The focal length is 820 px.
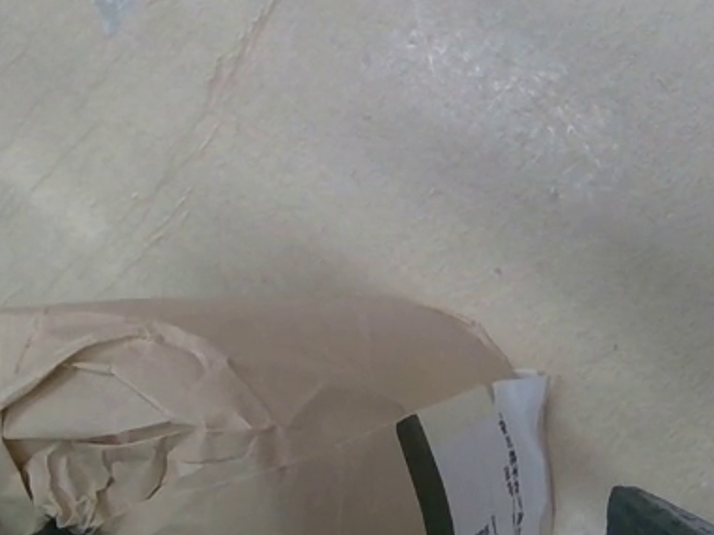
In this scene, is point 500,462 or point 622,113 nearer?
point 500,462

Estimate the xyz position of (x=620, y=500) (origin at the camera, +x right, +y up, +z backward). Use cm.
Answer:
(4.4, -3.9, -13.4)

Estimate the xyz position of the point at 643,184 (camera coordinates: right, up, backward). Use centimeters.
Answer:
(6.7, 1.9, -18.9)

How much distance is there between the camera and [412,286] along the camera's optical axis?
21.4 centimetres

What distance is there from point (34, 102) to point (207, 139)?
0.232 feet

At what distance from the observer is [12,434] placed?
0.380 ft

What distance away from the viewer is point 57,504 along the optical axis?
11.2cm

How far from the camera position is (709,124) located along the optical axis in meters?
0.18

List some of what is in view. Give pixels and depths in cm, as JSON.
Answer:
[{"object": "roll", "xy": [218, 453], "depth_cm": 10.7}]

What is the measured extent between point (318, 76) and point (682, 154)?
0.323 feet

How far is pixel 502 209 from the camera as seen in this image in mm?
204

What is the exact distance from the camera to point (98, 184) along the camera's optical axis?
26.1cm

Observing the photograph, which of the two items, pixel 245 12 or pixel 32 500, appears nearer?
pixel 32 500

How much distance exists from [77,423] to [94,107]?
0.17m

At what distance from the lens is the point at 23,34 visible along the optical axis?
27.5cm

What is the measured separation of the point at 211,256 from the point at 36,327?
118 millimetres

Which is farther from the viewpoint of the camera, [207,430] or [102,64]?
[102,64]

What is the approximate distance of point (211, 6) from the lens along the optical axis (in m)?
0.24
